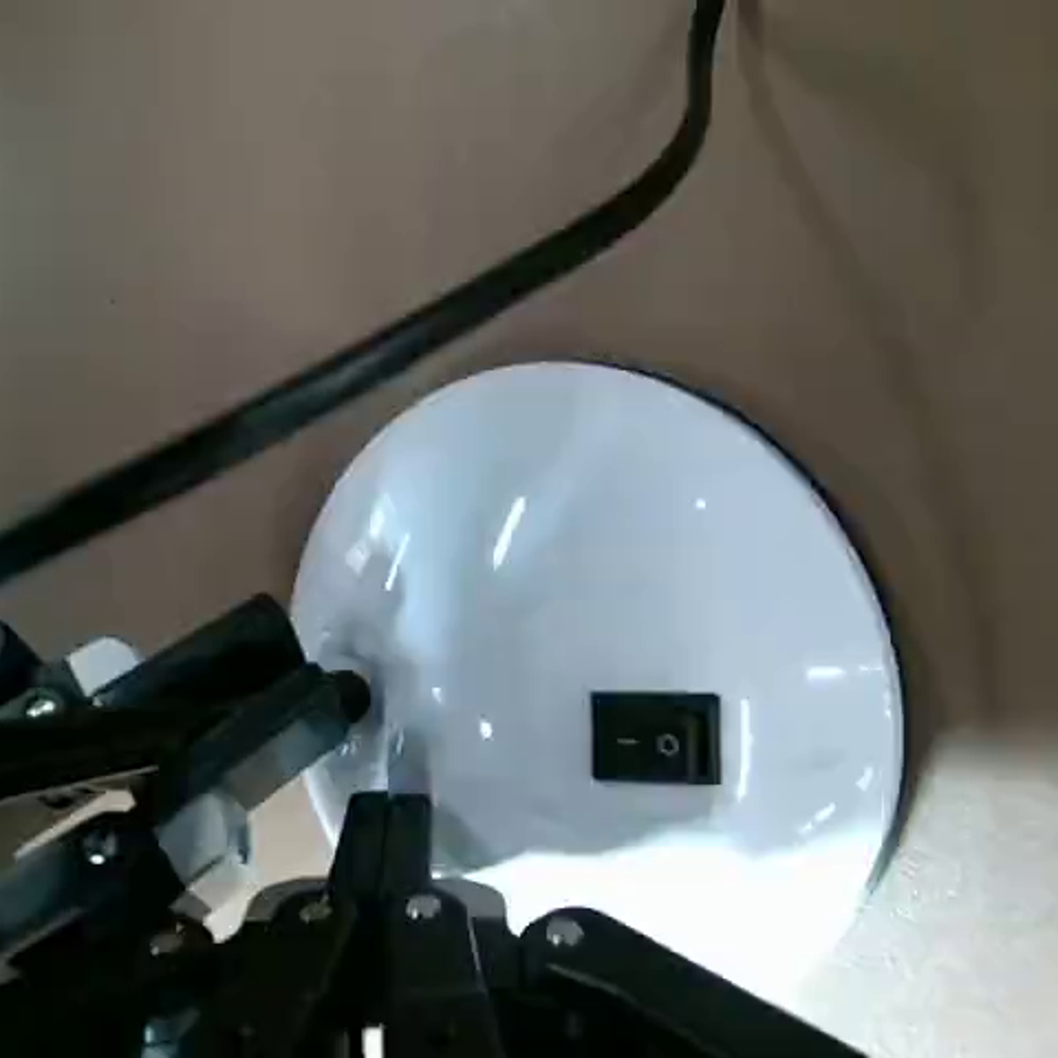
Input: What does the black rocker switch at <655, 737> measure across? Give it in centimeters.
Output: About 2.4 centimeters across.
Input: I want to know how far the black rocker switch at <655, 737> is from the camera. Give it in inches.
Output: Its depth is about 6.5 inches.
